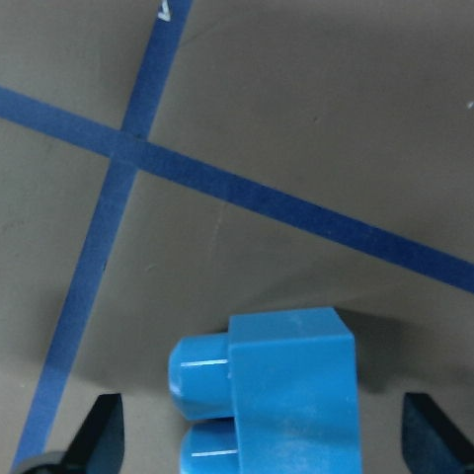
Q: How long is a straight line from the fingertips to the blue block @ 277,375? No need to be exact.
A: The blue block @ 277,375 is located 3 cm from the end effector's fingertips.
